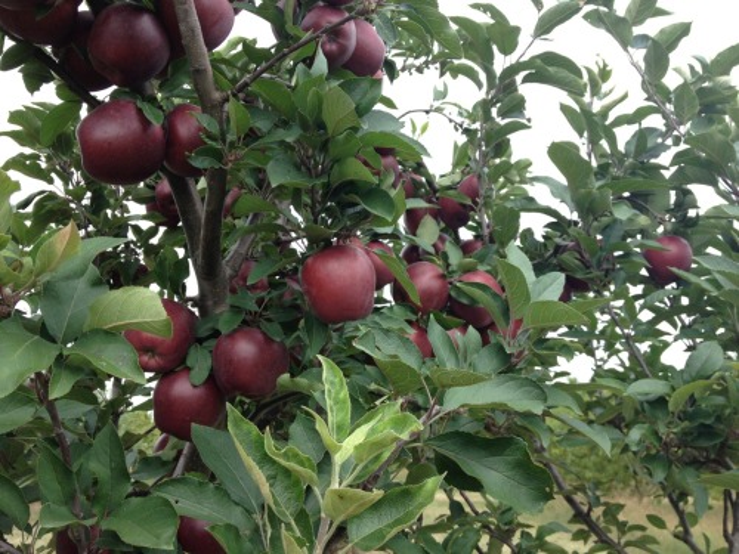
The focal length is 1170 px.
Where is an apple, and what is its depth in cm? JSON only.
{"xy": [120, 144], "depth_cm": 94.9}
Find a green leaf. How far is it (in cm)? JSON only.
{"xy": [498, 469], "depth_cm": 87.7}
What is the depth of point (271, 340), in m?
1.051
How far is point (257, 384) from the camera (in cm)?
102.4
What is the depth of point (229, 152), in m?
0.936
